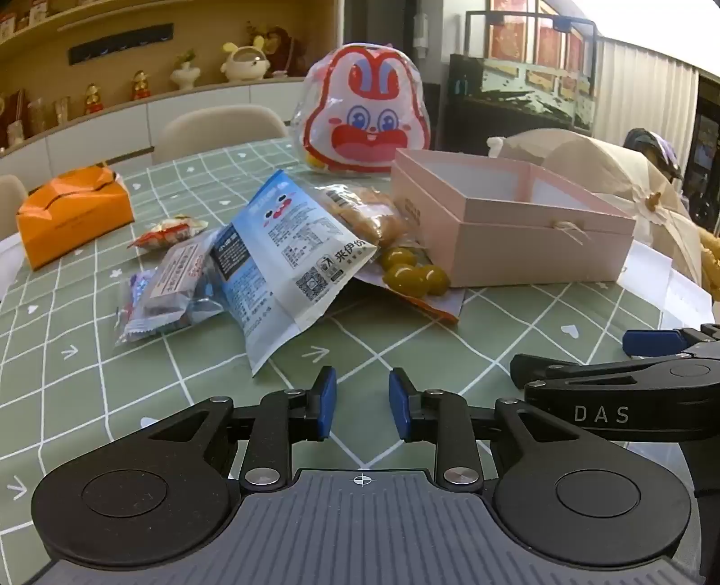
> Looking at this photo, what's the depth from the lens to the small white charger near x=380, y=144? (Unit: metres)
Small white charger not visible
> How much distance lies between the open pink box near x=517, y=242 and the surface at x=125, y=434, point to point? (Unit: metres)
0.273
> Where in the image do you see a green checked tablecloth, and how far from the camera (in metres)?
x=341, y=341, 0.194m
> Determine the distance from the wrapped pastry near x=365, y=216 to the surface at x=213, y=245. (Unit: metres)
0.114
